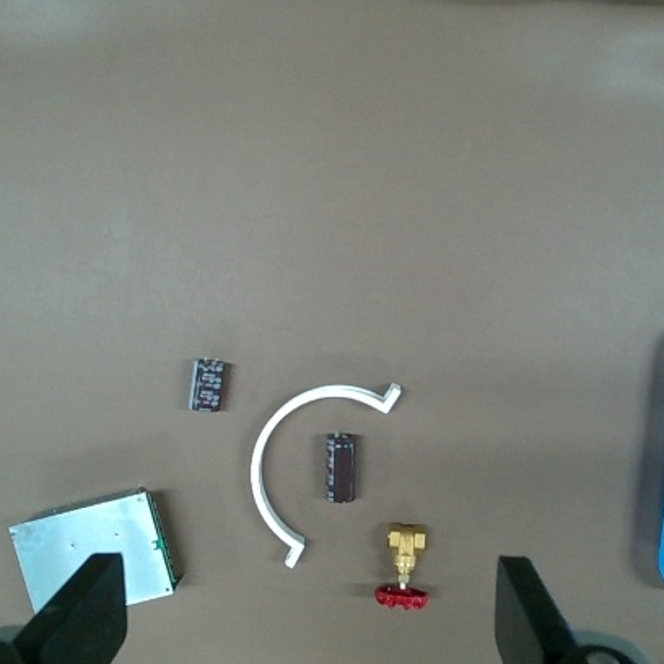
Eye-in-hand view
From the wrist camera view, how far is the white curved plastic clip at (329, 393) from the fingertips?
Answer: 42.5 centimetres
